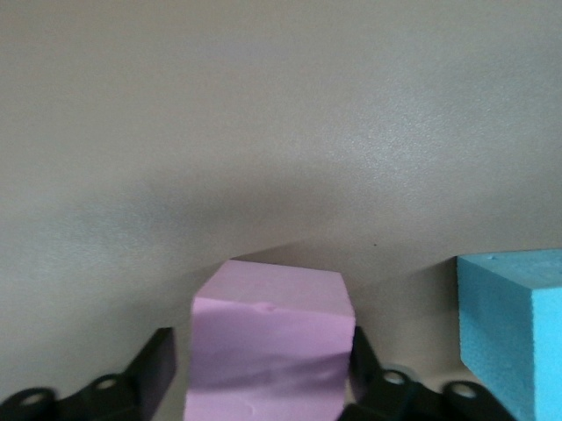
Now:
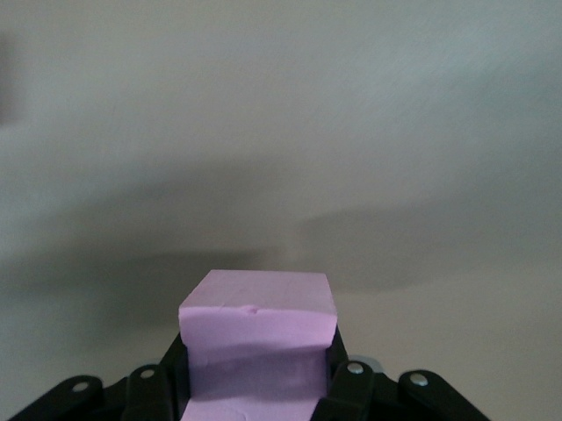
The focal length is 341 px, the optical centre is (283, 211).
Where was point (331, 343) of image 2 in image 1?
on the gripper
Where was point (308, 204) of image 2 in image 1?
out of view
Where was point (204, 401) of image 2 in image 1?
moved
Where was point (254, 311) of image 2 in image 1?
moved
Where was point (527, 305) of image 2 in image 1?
out of view
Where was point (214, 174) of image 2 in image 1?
out of view
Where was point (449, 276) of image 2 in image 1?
out of view
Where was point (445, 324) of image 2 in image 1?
out of view
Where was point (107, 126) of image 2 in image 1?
out of view
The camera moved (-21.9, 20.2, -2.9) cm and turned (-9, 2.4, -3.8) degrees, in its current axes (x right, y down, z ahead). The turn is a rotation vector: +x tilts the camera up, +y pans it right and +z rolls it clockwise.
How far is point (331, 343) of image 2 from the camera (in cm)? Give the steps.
Match in image 1: it moves with the camera, so can't triangulate
Depth ≈ 13.2 cm
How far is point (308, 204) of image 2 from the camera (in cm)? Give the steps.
Match in image 1: out of view, so can't triangulate
Depth ≈ 27.1 cm
